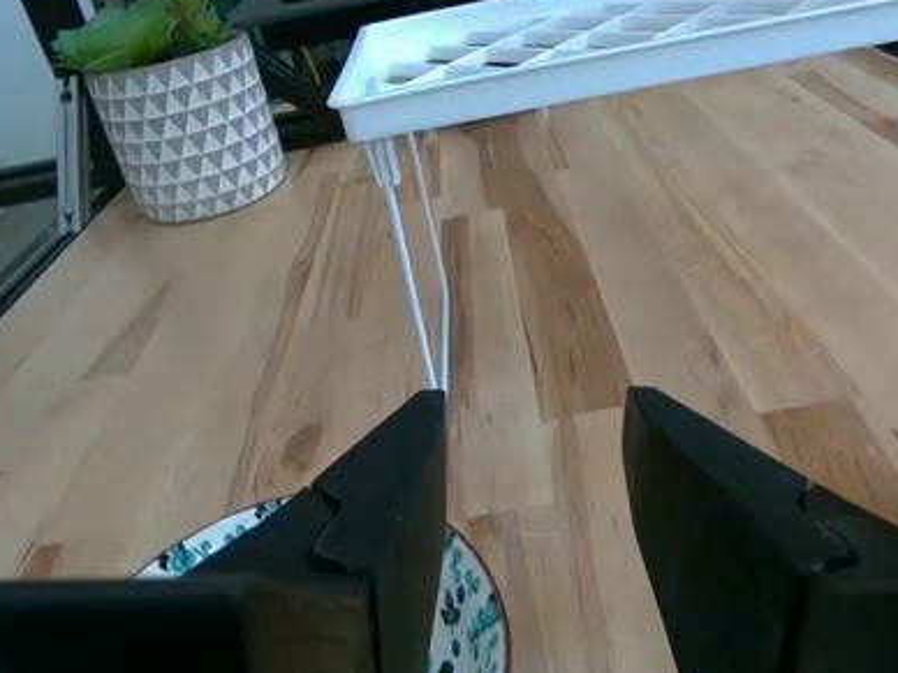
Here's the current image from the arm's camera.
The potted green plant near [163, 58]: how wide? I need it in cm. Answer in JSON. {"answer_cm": 12.9}
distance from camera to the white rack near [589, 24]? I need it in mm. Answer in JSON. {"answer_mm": 326}
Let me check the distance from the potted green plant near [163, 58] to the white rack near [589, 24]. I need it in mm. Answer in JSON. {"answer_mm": 397}
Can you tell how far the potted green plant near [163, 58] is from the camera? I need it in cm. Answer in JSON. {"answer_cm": 58.5}
